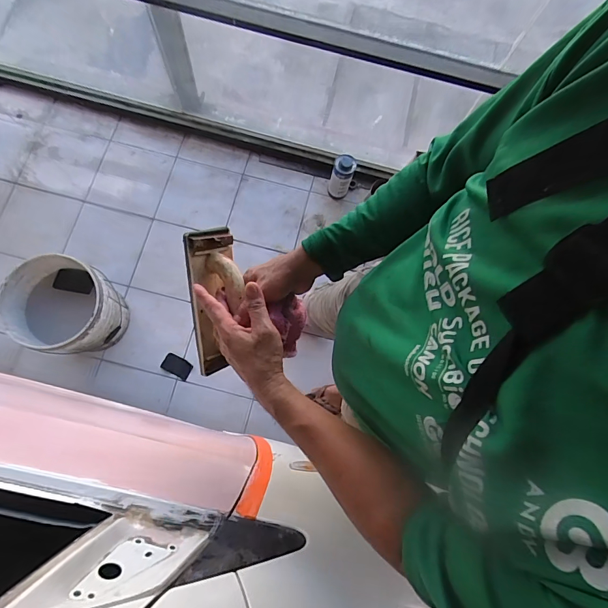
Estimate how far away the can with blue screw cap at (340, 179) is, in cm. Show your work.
Edge pixels: (348, 154), (335, 199)
Physical size ~ 19.3 cm
Size in the image = sqrt((348 - 335)**2 + (199 - 154)**2) = 47 px
Focal length ~ 370 px
Depth = focal length * physical size / size in the image = 370 * 19.3 / 47 = 151.9 cm
